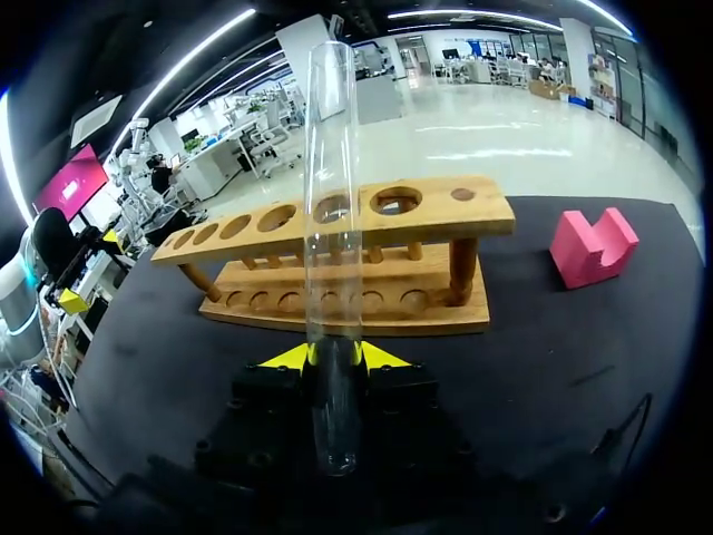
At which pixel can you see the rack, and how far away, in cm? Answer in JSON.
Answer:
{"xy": [446, 223], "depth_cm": 7.6}

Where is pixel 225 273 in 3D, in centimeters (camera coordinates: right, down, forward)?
(-11.9, 1.4, 21.9)

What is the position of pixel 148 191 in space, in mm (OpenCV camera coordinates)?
(-2822, -1001, 2462)

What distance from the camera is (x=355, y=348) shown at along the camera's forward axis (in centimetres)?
8.9

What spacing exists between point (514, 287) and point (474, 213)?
0.097m

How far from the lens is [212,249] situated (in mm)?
118

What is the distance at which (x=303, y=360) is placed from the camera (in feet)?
0.300

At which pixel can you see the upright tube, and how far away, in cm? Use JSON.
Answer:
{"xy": [332, 201], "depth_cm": 8.1}

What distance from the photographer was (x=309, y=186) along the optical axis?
0.274 feet

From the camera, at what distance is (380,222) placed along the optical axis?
85 millimetres

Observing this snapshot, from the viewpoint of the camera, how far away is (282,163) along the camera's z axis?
9.334 feet

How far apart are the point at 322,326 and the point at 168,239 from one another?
164 millimetres

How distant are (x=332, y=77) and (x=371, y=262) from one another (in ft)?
0.409

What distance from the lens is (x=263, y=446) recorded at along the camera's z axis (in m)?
0.047

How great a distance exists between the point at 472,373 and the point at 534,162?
7.735 ft

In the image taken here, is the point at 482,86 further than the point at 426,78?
No

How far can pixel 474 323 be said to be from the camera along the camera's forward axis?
0.118 m

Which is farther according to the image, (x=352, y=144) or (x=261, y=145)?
(x=261, y=145)

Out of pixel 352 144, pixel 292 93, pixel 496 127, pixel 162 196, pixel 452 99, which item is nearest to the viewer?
pixel 352 144
